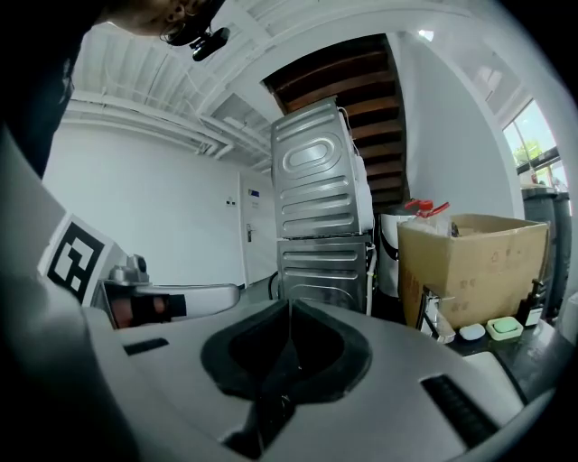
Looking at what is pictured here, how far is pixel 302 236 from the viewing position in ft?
2.438

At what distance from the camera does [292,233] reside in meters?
0.773

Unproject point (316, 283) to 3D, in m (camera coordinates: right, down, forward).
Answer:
(0.139, 0.289, 0.705)

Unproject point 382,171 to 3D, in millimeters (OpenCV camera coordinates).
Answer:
(1239, -796, 1567)

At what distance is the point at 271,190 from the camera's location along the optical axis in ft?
10.367

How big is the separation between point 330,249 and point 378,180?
5.822 ft

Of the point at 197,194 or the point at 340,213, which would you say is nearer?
the point at 340,213

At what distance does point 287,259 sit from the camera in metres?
0.794

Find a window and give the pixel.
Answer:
[542, 143]

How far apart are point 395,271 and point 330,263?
0.807 meters

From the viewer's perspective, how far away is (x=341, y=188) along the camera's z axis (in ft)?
2.062

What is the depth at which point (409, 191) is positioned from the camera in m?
1.727

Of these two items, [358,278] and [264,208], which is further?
[264,208]

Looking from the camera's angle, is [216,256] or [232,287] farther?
[216,256]

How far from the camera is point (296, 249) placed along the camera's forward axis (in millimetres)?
763

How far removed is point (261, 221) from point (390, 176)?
96.07 inches

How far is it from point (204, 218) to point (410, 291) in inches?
90.24

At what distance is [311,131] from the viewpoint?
0.689 m
